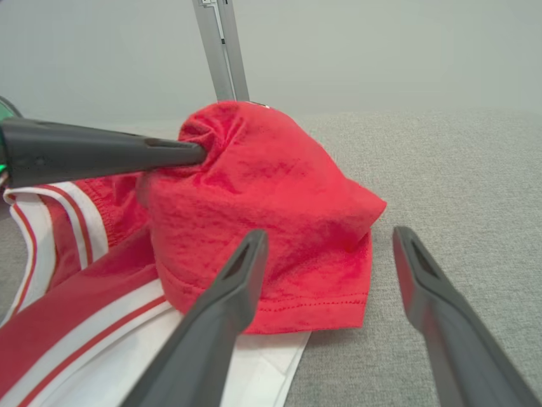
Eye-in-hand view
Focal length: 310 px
Which is nearest the camera out of the spot at pixel (188, 264) and the spot at pixel (260, 74)?
A. the spot at pixel (188, 264)
B. the spot at pixel (260, 74)
A.
I want to know how far the spot at pixel (220, 179) is from the camera.
A. 6.6 inches
B. 3.0 inches
A.
Seen from the camera, which is farther off, the spot at pixel (207, 300) or the spot at pixel (469, 364)?
A. the spot at pixel (207, 300)
B. the spot at pixel (469, 364)
A.
At what distance from the camera does the spot at pixel (373, 280) appear?
A. 4.2 inches
B. 7.4 inches
B.
The spot at pixel (469, 364) and the spot at pixel (188, 264): distance?
A. 9.1 inches
B. 5.0 inches
B.
